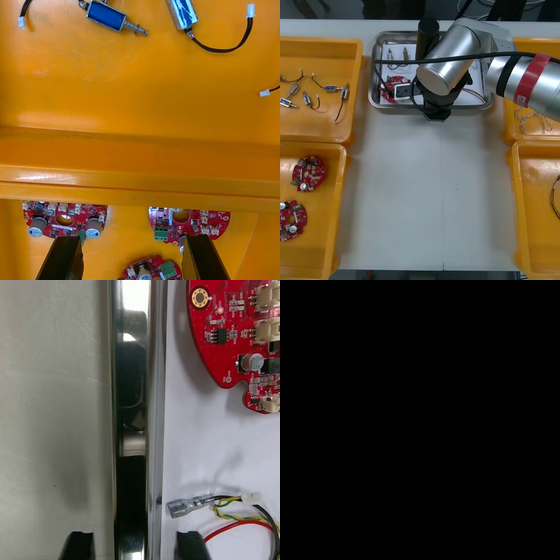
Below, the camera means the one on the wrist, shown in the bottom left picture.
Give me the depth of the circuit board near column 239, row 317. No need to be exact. It's roughly 9 centimeters from the lens.
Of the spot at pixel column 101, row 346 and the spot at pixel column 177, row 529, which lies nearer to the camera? The spot at pixel column 101, row 346 is nearer the lens.
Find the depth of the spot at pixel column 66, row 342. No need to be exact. About 10 centimeters.
